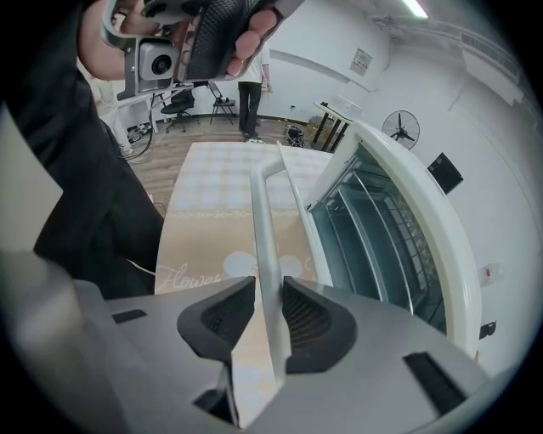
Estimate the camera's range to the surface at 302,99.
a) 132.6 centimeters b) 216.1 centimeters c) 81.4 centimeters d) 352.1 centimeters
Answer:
b) 216.1 centimeters
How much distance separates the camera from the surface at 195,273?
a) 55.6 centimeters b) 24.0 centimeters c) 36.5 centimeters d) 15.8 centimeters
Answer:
b) 24.0 centimeters
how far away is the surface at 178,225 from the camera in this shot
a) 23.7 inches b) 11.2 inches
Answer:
b) 11.2 inches
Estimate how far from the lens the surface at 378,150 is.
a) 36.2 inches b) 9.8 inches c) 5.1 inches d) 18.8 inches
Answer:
c) 5.1 inches
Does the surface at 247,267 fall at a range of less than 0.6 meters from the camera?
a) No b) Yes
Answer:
b) Yes
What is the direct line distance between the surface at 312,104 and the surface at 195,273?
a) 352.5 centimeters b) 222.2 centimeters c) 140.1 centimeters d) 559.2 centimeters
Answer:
a) 352.5 centimeters
